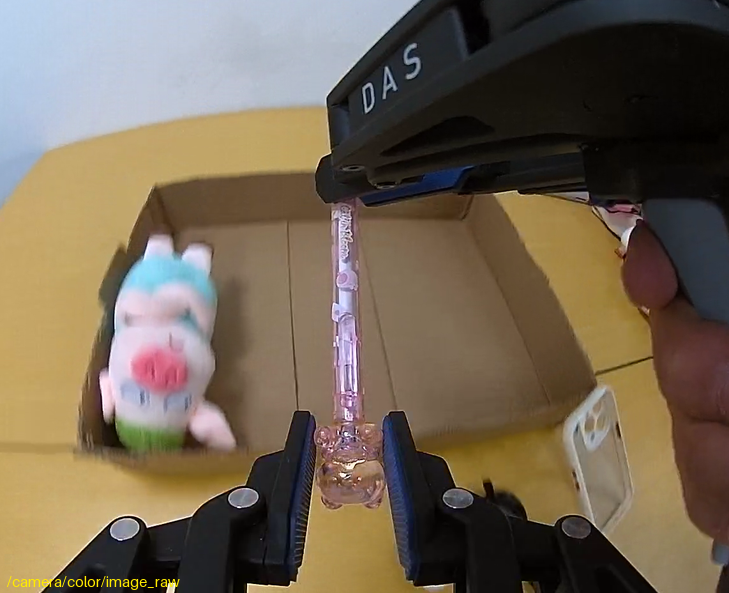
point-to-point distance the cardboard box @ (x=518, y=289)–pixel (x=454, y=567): 445 millimetres
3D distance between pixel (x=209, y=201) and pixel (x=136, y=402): 306 millimetres
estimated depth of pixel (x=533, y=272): 450 millimetres
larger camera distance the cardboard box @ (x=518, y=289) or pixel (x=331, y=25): pixel (x=331, y=25)
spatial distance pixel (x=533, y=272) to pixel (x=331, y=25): 686 millimetres
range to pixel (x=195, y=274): 362 millimetres
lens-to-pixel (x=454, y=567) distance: 64 millimetres
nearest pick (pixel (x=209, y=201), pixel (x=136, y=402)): pixel (x=136, y=402)
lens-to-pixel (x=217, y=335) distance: 408 millimetres
